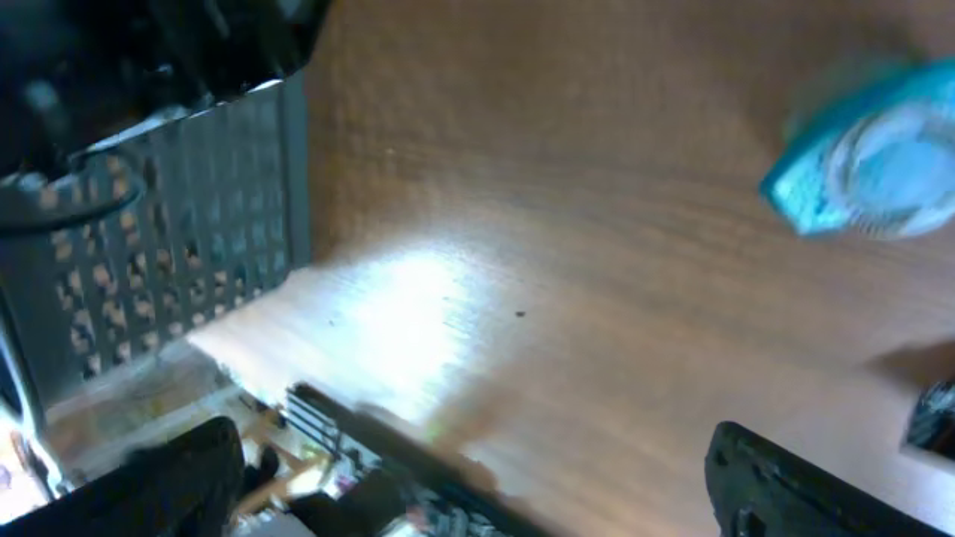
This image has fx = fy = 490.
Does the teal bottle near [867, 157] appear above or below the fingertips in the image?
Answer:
above
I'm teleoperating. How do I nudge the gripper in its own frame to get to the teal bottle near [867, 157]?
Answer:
right 10.4 centimeters, up 4.5 centimeters, forward 5.6 centimeters
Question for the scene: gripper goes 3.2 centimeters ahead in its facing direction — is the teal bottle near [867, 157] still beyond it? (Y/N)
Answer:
Y
